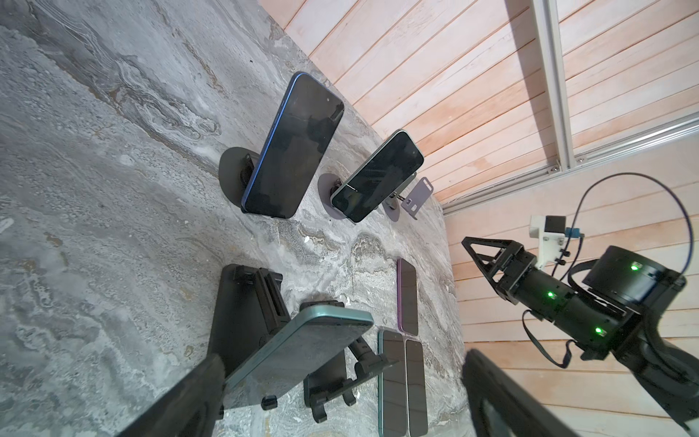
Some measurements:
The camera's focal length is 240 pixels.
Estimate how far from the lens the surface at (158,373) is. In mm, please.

Roughly 198 millimeters.

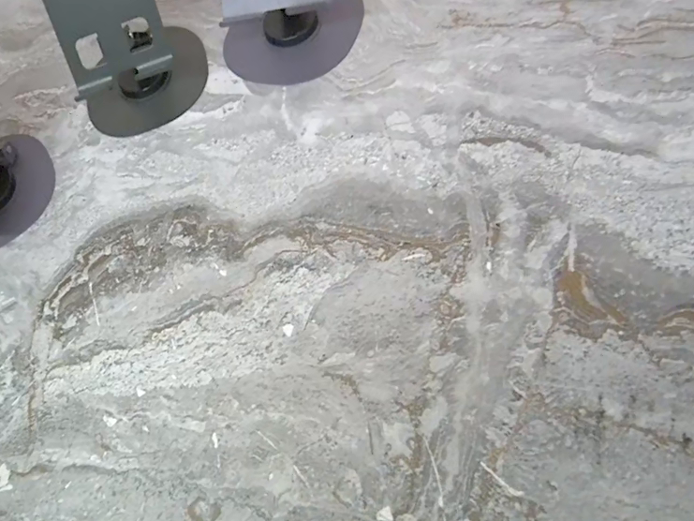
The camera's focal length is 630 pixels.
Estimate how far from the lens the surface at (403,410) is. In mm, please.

Roughly 275 millimeters.

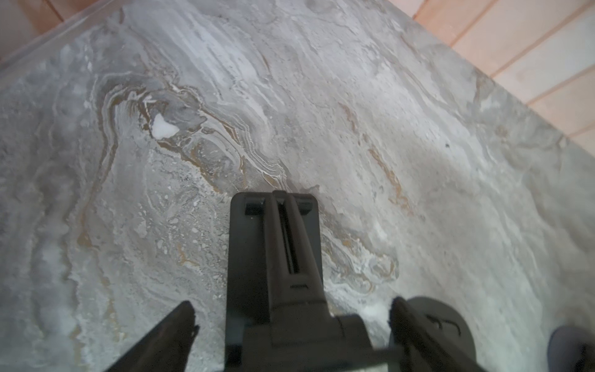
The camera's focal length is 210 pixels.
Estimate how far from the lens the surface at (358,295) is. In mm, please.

Roughly 164 millimeters.

